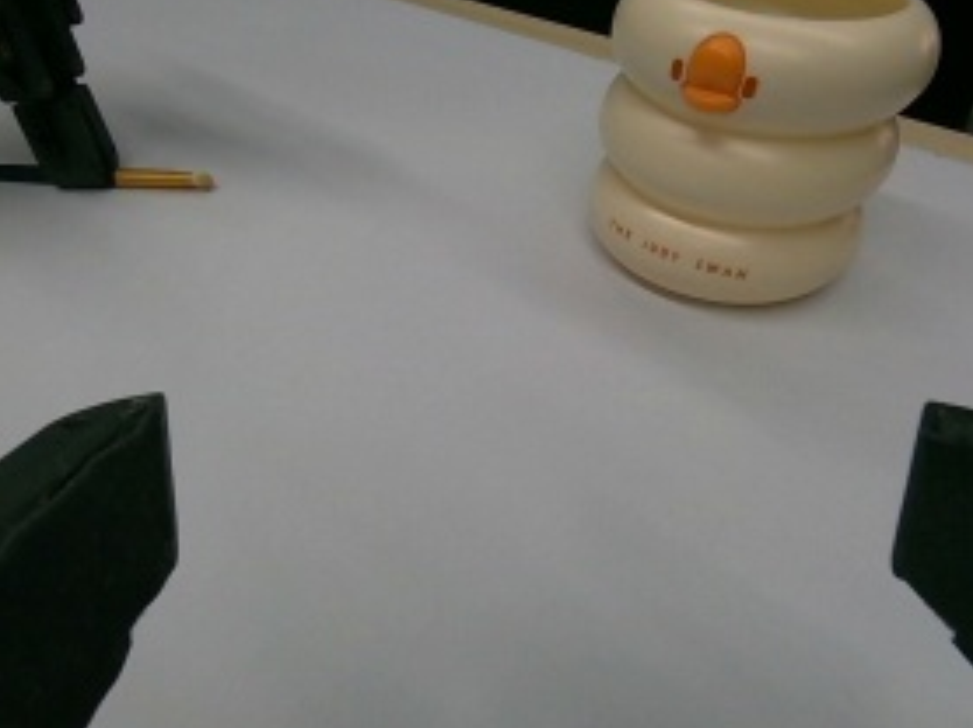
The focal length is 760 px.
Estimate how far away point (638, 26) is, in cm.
24.0
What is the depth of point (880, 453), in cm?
22.3
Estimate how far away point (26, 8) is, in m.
0.30
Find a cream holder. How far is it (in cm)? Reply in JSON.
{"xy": [771, 40], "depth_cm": 21.6}
